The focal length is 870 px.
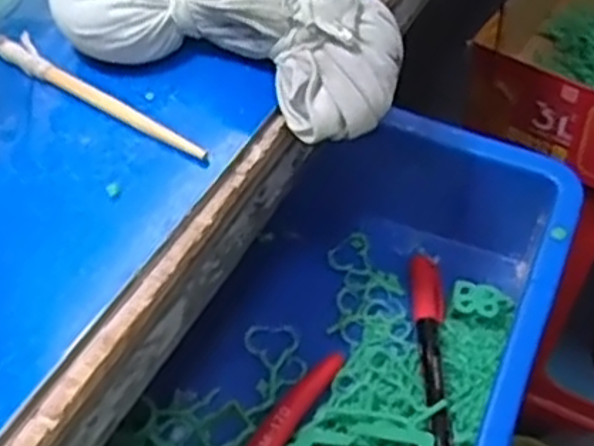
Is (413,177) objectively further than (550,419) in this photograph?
No

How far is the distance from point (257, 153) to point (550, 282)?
5.56 inches

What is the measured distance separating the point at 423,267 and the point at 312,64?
0.527ft

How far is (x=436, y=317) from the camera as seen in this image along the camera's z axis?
1.424 feet

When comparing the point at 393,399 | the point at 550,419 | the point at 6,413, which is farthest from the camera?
the point at 550,419

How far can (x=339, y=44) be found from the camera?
0.326m

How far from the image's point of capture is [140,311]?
11.51 inches

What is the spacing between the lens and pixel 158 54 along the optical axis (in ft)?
1.172

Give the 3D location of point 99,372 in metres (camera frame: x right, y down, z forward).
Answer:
(-0.062, 0.047, 0.282)

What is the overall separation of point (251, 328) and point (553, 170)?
0.167 m

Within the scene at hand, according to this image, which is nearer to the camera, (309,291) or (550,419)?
(309,291)

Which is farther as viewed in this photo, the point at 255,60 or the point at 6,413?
the point at 255,60

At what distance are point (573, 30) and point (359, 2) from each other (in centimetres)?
50.6

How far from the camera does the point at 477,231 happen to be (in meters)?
0.459

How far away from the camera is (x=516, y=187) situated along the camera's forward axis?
1.385 ft

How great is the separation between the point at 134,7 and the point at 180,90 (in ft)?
0.116

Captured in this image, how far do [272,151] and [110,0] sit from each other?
8.3 cm

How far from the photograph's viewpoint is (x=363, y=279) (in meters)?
0.454

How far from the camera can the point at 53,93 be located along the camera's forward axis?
355 millimetres

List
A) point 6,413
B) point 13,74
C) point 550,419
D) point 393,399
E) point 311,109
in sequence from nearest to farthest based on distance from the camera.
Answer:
point 6,413
point 311,109
point 13,74
point 393,399
point 550,419

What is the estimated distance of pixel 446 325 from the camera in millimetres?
439

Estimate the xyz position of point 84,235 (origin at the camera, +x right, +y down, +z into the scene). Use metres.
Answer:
(-0.072, 0.004, 0.306)

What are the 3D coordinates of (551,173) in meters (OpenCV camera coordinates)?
(0.122, -0.024, 0.407)
